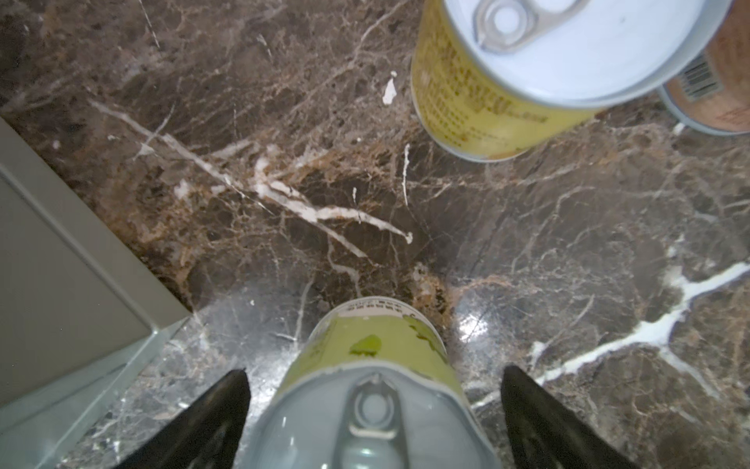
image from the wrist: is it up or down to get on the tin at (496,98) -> up
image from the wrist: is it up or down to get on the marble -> up
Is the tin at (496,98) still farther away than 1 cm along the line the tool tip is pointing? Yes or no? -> yes
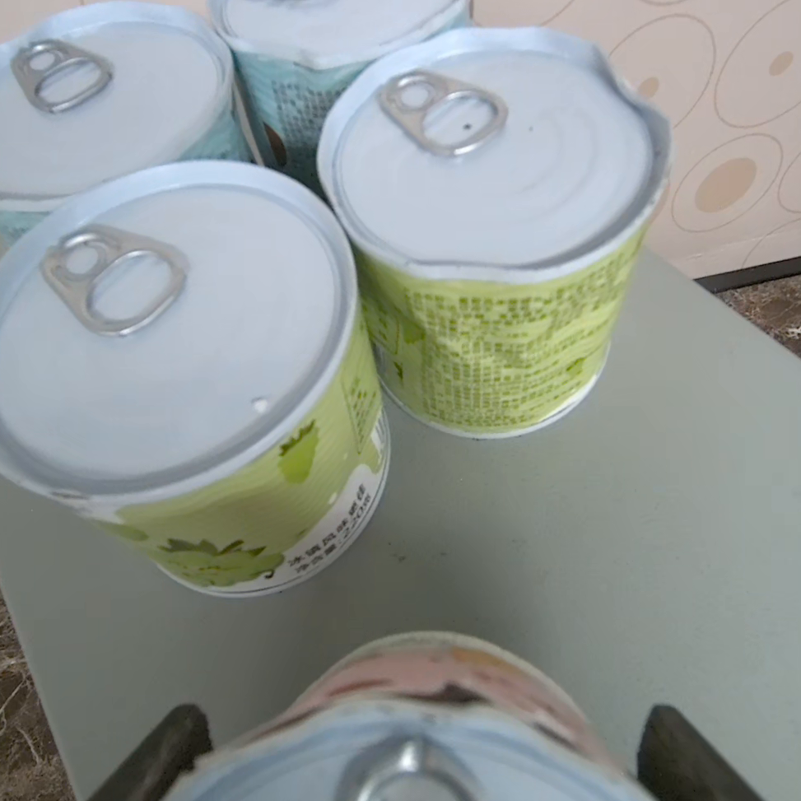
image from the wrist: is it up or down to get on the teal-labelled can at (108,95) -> up
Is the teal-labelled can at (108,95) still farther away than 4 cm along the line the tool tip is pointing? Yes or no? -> yes
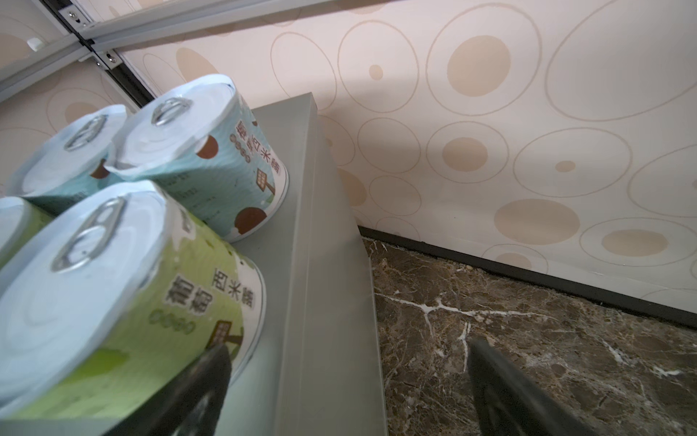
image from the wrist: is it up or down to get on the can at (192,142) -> up
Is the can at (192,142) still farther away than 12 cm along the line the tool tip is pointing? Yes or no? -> no
